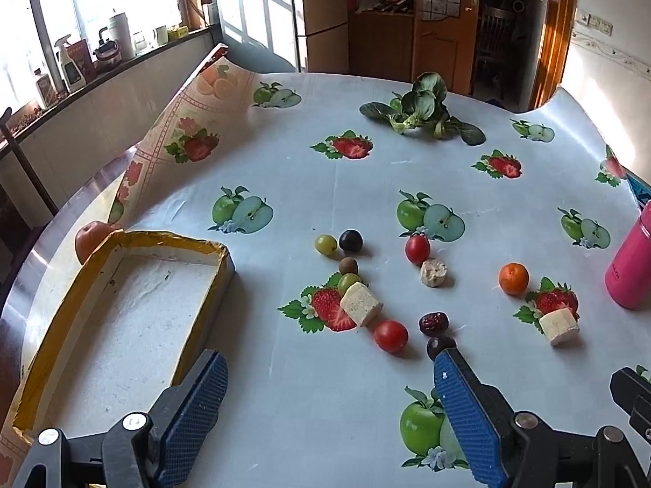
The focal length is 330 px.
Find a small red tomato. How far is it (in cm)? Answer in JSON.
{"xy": [389, 333], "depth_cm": 29.7}
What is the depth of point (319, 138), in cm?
50.1
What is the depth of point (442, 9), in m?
1.712
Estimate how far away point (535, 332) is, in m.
0.301
